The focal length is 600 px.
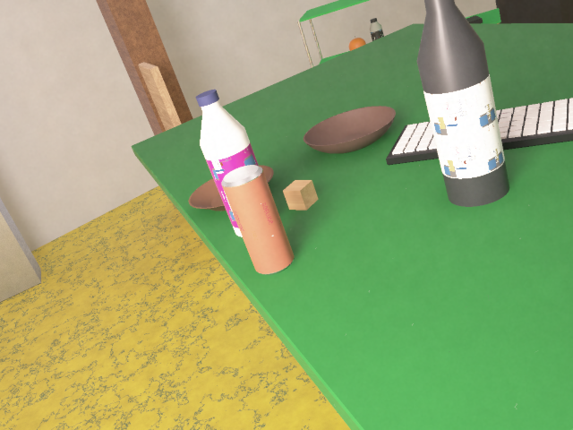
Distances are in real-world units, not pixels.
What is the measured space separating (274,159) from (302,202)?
0.273 m

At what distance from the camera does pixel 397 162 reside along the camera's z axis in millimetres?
934

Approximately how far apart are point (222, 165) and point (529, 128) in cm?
43.9

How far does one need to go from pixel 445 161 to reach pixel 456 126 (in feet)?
0.174

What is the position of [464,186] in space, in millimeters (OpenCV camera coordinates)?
(218, -35, 740)

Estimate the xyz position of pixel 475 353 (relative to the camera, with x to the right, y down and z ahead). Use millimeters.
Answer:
(164, 120, 525)

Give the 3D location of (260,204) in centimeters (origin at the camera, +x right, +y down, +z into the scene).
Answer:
(-3.2, -1.2, 71.3)

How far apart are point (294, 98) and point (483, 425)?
1150mm

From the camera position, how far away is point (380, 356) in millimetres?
559

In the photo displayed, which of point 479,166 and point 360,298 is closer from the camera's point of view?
point 360,298

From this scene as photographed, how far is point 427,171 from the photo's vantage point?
0.879 metres

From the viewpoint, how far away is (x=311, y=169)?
1.033m

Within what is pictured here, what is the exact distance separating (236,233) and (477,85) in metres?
0.396

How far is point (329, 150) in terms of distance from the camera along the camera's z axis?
102.2 cm

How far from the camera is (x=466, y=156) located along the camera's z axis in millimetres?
718

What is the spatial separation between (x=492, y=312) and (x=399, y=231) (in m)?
0.205

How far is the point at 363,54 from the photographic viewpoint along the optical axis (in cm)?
169.0

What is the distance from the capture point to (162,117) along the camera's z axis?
246.8 cm

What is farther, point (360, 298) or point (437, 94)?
point (437, 94)

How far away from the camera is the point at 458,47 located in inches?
26.24
